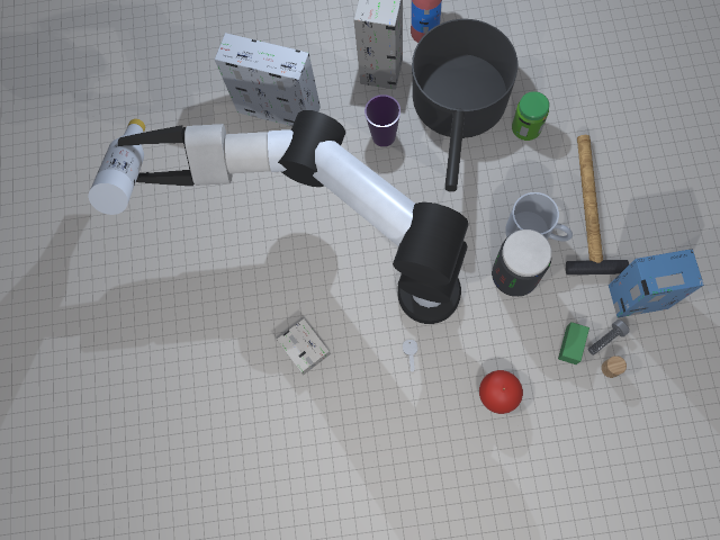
pixel column 246, row 341 camera range: 4.5 ft
farther of the pot at column 462, row 81 and the bottle at column 117, row 173: the pot
the jar at column 521, row 262 camera range: 4.0 ft
depth at pixel column 449, row 56: 4.9 ft
d_depth(pixel column 479, row 90, pixel column 504, row 266): 0.8 ft
